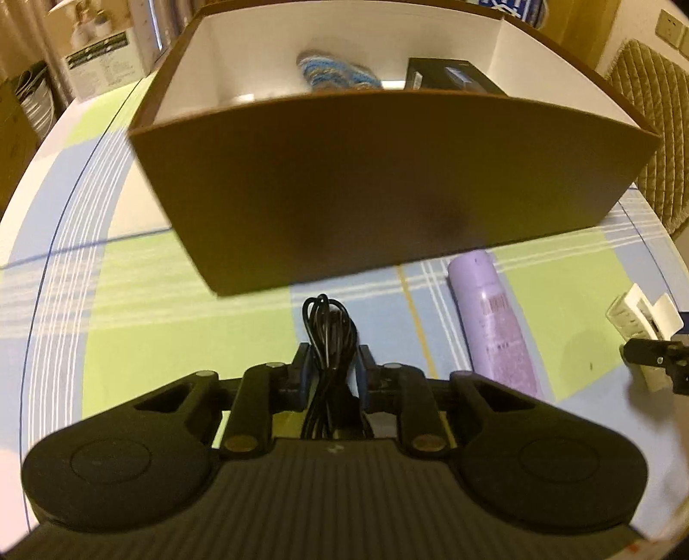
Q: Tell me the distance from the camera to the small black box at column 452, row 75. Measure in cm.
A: 25.9 centimeters
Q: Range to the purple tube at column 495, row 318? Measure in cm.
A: 15.8 centimeters
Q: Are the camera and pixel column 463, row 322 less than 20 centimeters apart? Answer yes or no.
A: yes
